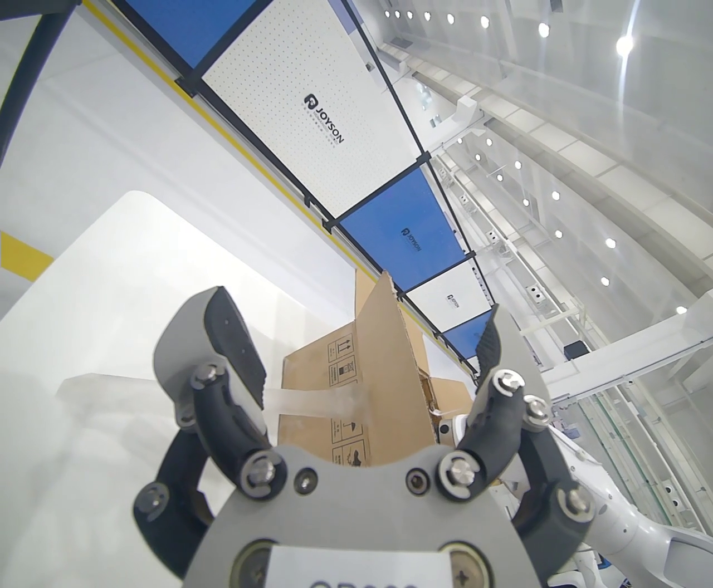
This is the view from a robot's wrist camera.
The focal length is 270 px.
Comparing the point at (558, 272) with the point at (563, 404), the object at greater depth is the point at (558, 272).
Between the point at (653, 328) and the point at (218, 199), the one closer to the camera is the point at (218, 199).
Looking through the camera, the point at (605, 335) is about 23.5 feet away.
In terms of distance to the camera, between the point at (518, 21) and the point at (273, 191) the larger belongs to the point at (518, 21).
